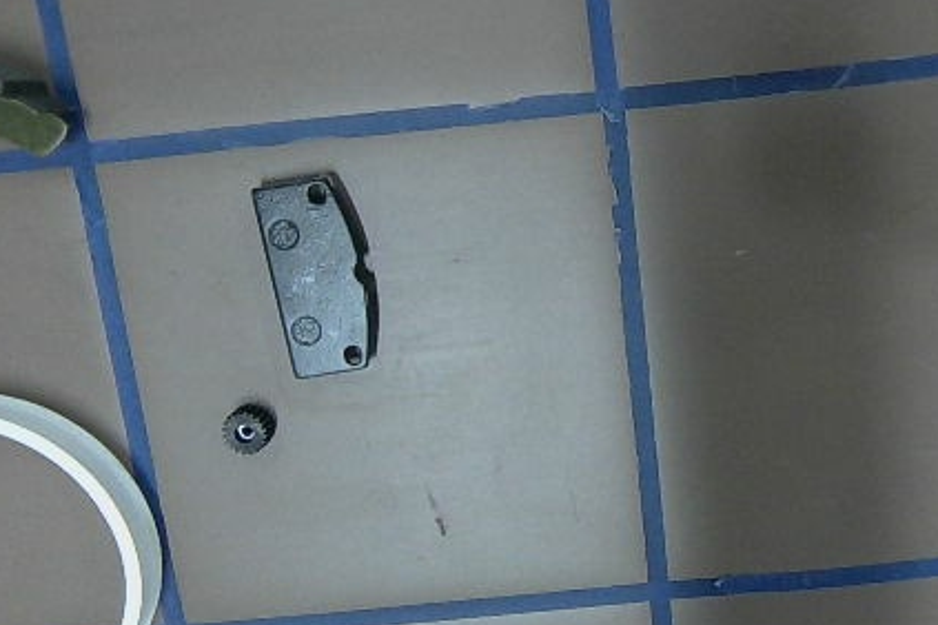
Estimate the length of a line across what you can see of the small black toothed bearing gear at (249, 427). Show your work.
Real span ≈ 2.4 cm
Edge pixels: (230, 447), (268, 410)
Span in the image = √((268 - 230)² + (447 - 410)²) = 53 px
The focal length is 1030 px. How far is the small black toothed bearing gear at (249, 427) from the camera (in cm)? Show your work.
Distance = focal length · real span / span in the image = 1030 · 2.4 / 53 = 46.6 cm
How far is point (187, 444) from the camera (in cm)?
49.1
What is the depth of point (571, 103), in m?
0.455
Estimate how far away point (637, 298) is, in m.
0.474
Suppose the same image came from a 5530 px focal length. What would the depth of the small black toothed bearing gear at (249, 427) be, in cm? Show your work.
Distance = focal length · real span / span in the image = 5530 · 2.4 / 53 = 250.4 cm
